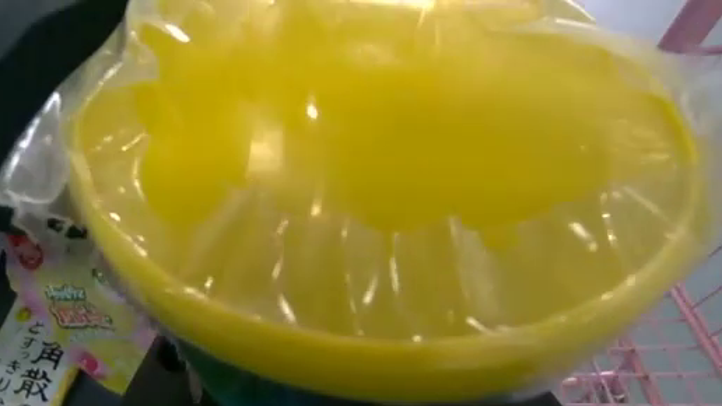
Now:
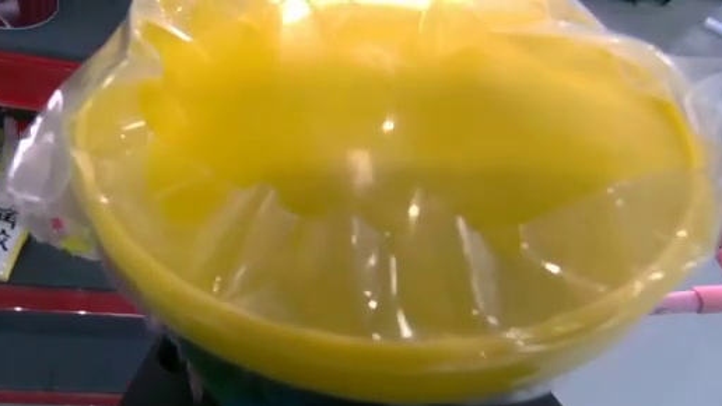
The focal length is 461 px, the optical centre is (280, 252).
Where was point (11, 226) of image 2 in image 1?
[54, 365]
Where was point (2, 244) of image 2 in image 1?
[41, 392]
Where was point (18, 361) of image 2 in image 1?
out of view
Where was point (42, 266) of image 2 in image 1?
out of view
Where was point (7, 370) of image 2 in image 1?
out of view
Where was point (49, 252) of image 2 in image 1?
[96, 399]
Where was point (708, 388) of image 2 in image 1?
out of view
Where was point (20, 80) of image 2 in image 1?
out of view
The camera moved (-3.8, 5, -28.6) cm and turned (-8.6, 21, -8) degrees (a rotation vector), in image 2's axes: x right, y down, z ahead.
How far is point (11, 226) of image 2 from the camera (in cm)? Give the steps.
In image 1: (54, 365)
Lens distortion: small
With the camera's turn undone = (54, 365) rotated by (8.6, -21, 8) degrees = (-220, 262)
Shift in x = -220 - 11 = -231 px
Pixels from centre = -220 - 280 = -500 px
Depth = (focal length * move right - pixels from centre * move ahead) / shift = (461 * (-3.8) - (-500) * (-28.6)) / (-231) = (-1751.8 - 14300) / (-231) = -16051.8 / (-231) = 69.5 cm
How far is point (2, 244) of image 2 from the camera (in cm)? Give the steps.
In image 1: (41, 392)
Lens distortion: small
With the camera's turn undone = (41, 392) rotated by (8.6, -21, 8) degrees = (-244, 294)
Shift in x = -244 - 2 = -246 px
Pixels from centre = -244 - 280 = -524 px
Depth = (focal length * move right - pixels from centre * move ahead) / shift = (461 * (-3.8) - (-524) * (-28.6)) / (-246) = (-1751.8 - 14986.4) / (-246) = -16738.2 / (-246) = 68.0 cm
